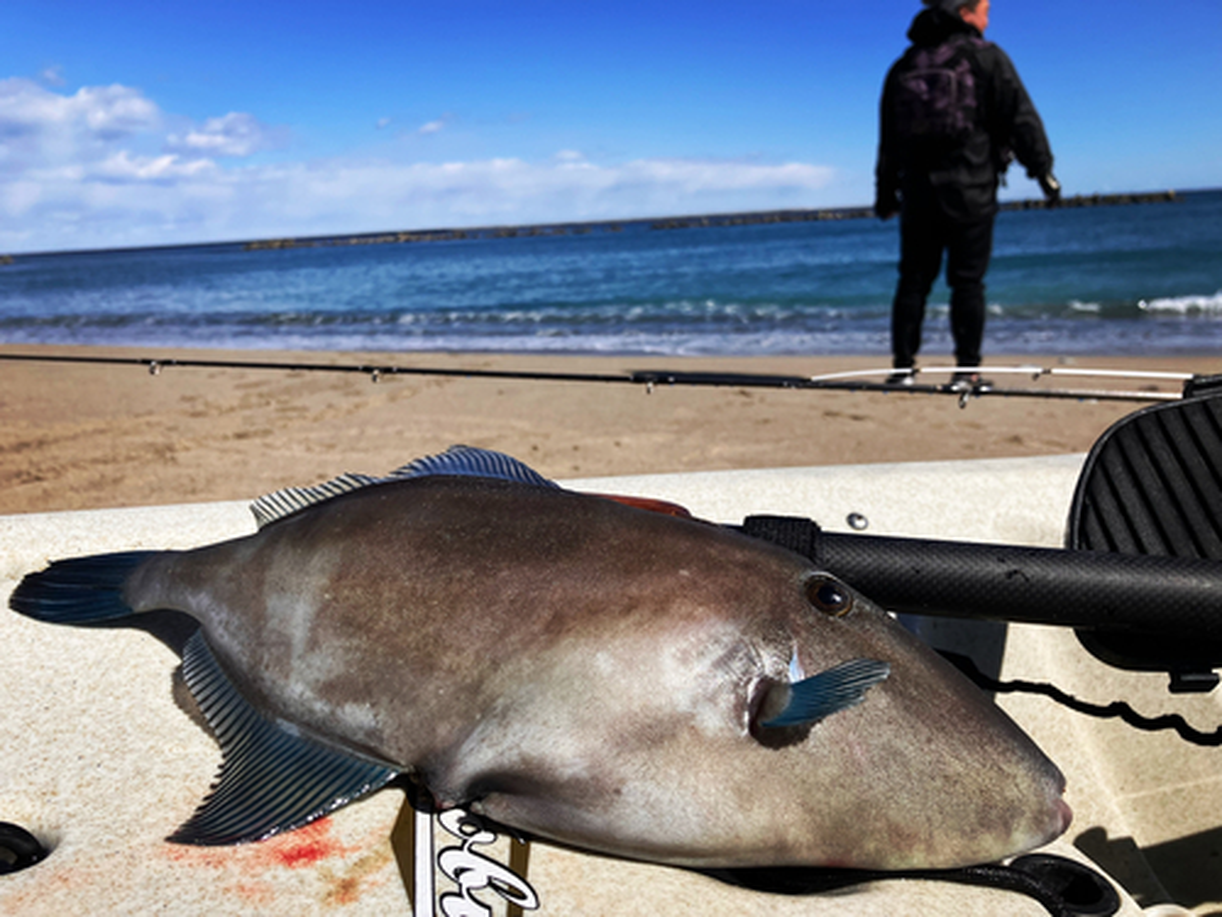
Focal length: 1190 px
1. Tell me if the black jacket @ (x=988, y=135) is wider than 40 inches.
no
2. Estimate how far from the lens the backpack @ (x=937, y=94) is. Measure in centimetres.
approx. 485.4 centimetres
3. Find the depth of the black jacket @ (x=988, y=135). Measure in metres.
approx. 4.976 metres
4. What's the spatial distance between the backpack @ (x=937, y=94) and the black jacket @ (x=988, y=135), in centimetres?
approx. 30.8 centimetres
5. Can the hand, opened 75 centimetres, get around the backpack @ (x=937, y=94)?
yes
